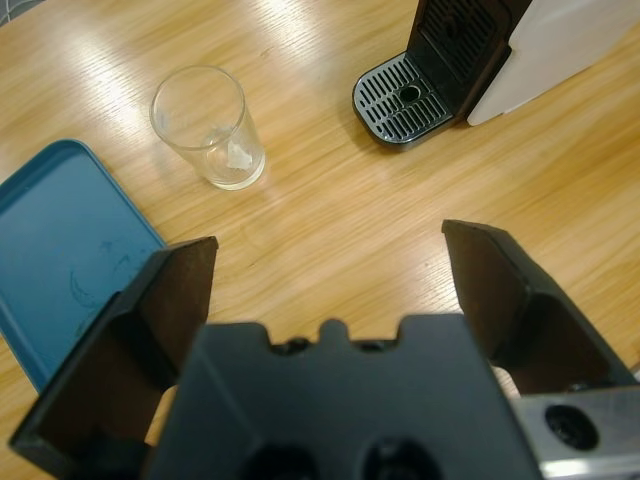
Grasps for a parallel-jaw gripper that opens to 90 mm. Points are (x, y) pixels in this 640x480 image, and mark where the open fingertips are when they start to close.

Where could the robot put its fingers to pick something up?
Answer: [[164, 152], [254, 96]]

